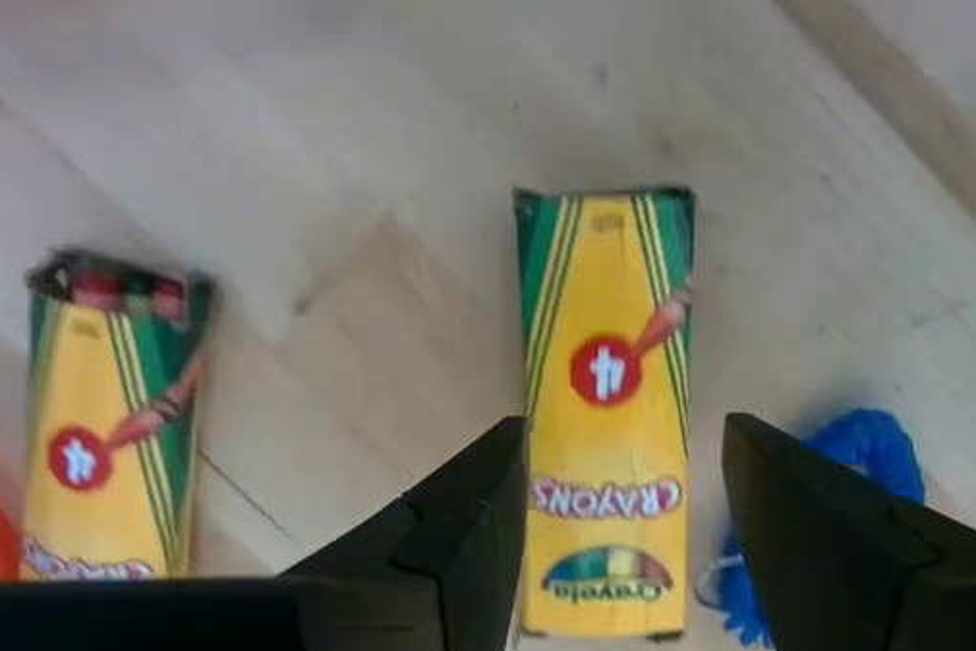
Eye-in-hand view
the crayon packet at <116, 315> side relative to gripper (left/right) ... Left
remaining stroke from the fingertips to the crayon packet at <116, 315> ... 28 millimetres
